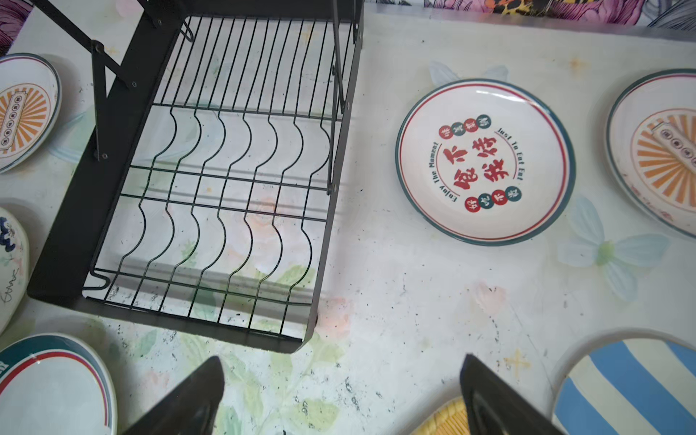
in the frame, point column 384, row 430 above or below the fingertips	below
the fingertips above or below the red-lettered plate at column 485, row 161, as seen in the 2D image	below
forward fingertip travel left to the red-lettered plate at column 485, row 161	24 centimeters
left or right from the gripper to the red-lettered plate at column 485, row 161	right
